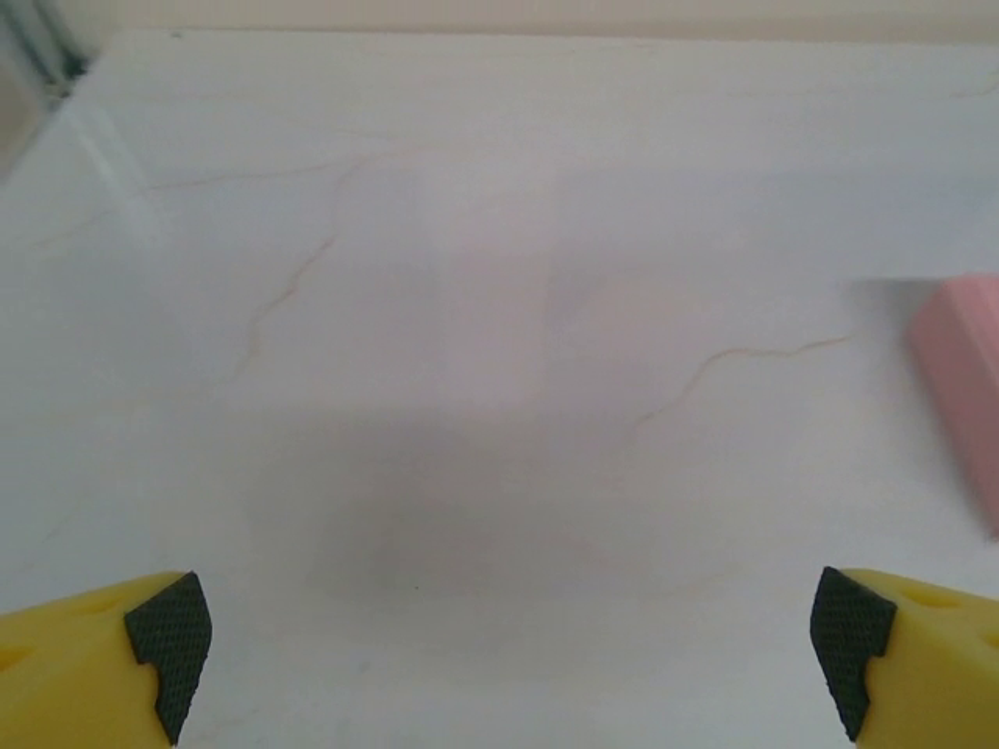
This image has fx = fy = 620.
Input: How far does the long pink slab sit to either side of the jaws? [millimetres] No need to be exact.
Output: right 204
